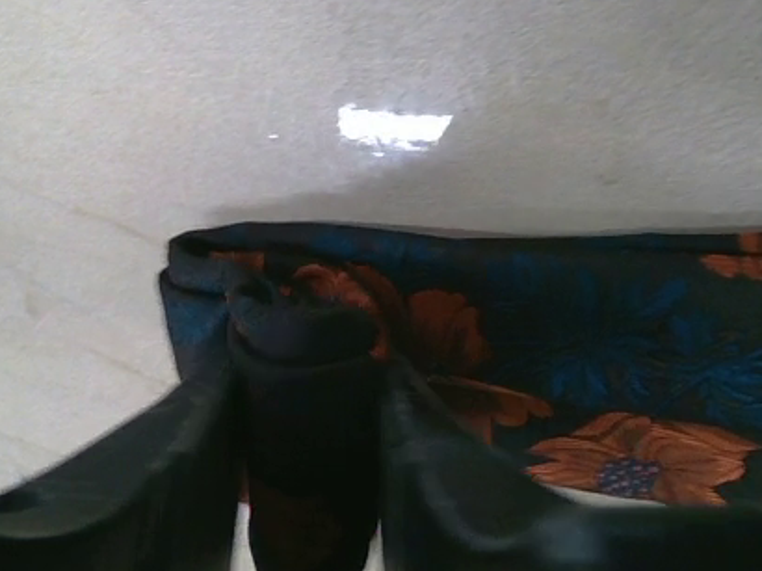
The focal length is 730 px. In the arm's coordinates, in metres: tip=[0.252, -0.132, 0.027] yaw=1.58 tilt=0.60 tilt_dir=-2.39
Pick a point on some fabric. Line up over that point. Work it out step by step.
Fabric: pixel (679, 371)
Going straight down, the gripper lands at: (347, 320)
Error right in the picture ~ 0.068 m
Error up in the picture ~ 0.011 m, after correcting for the viewing angle (in raw pixels, the point is below the landing spot)
Picture right, in the arm's axes = (cos(yaw), sin(yaw)) = (cos(1.58), sin(1.58)) = (-0.009, 1.000)
Picture up, in the arm's axes = (-sin(yaw), cos(yaw)) = (-1.000, -0.009)
Move = error right * picture right + error up * picture up = 0.068 * (-0.009, 1.000) + 0.011 * (-1.000, -0.009) = (-0.012, 0.068) m
New position = tip + move = (0.252, -0.132) + (-0.012, 0.068) = (0.240, -0.064) m
Distance to move = sqrt((-0.012)**2 + 0.068**2) = 0.069 m
Lined up before moving (within 0.02 m)? 0.069 >= 0.02, so no
